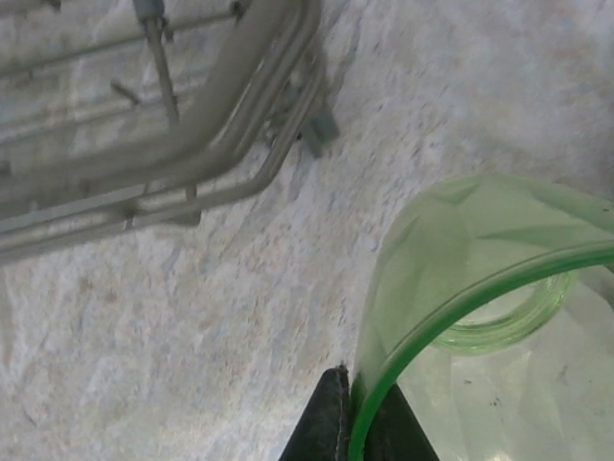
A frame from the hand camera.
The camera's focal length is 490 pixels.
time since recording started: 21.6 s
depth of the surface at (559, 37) Approx. 22.3cm
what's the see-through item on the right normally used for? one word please drinking
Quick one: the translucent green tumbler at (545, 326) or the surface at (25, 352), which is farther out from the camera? The surface at (25, 352)
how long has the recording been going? 21.6 s
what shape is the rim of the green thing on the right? its rim is round.
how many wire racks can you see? there is one wire rack.
